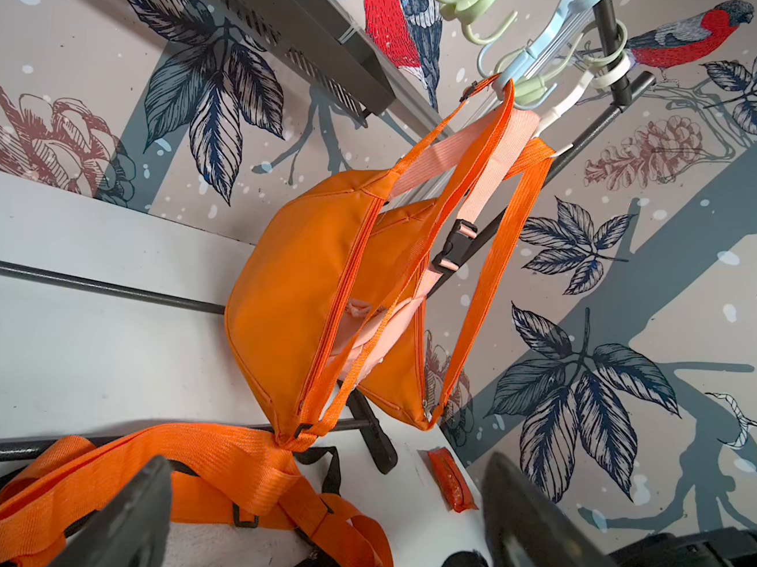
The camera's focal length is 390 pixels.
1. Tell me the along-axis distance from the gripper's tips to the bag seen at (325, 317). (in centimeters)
29.7 cm
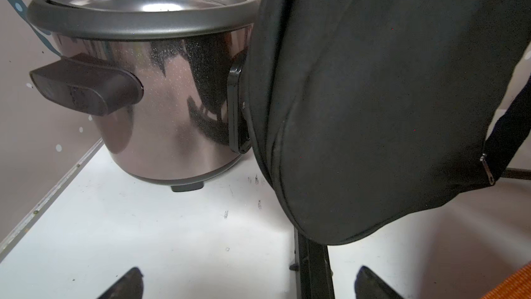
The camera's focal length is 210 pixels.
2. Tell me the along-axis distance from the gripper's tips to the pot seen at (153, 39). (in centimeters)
9.5 cm
